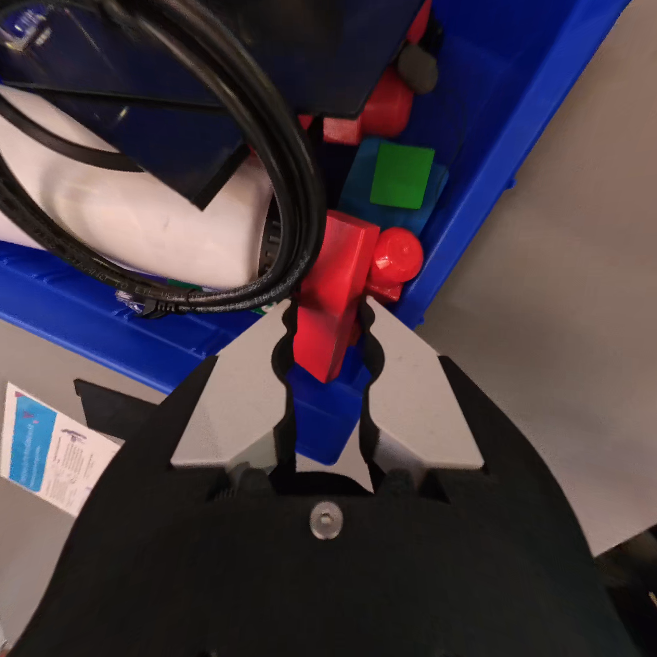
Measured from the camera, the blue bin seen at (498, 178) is 11.9 cm away.
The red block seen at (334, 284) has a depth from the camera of 13.3 cm.
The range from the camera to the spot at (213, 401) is 7.7 cm.
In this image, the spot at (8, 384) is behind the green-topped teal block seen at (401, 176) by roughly 20.4 cm.
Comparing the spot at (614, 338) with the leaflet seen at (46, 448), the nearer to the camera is the spot at (614, 338).
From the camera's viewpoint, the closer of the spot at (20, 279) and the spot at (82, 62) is the spot at (82, 62).
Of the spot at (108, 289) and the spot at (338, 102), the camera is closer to the spot at (338, 102).
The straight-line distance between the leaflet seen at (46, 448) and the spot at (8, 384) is 10.3 cm.
